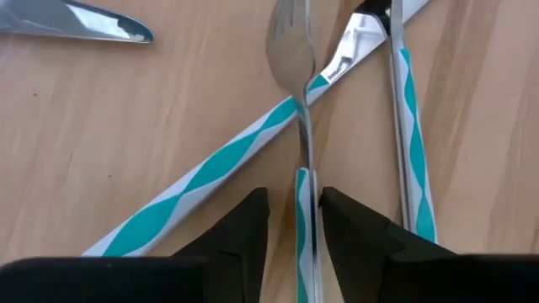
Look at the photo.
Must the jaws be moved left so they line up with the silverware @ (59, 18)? yes
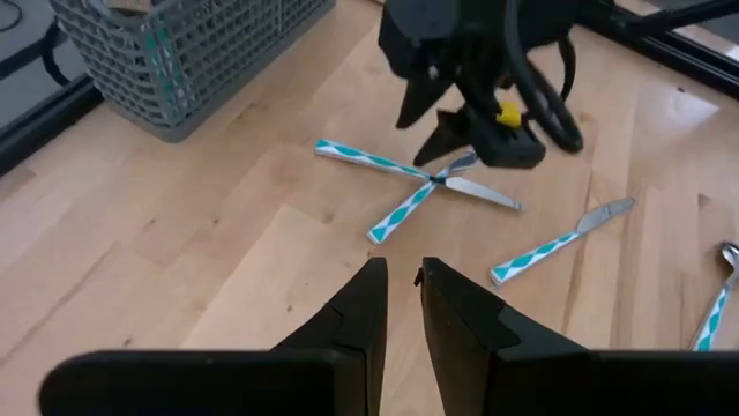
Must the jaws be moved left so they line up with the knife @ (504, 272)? no
